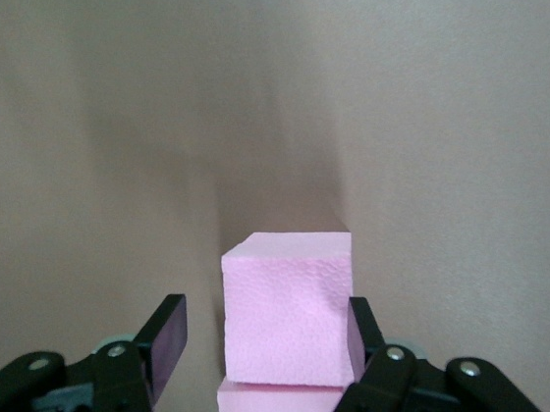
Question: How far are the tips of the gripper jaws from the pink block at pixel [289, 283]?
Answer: About 2.0 cm straight-line.

